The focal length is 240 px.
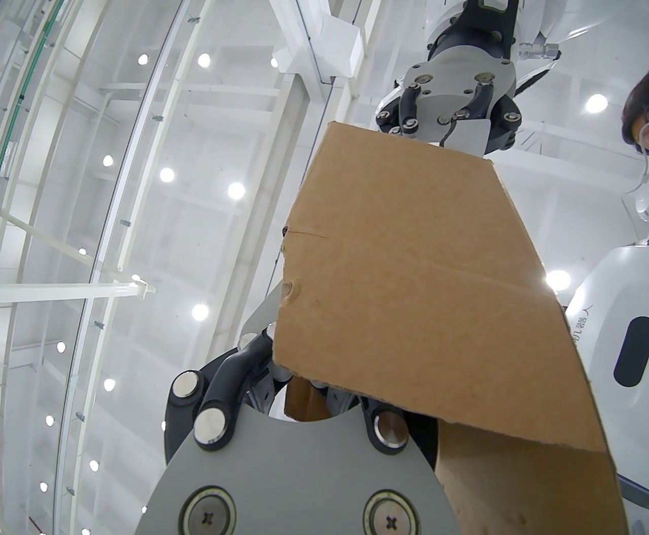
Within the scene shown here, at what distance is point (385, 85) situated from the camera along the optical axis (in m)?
2.579

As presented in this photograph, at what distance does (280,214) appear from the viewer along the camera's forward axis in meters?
3.042

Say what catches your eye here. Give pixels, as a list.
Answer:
- carton (416, 284)

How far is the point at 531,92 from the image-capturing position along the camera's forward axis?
2368mm
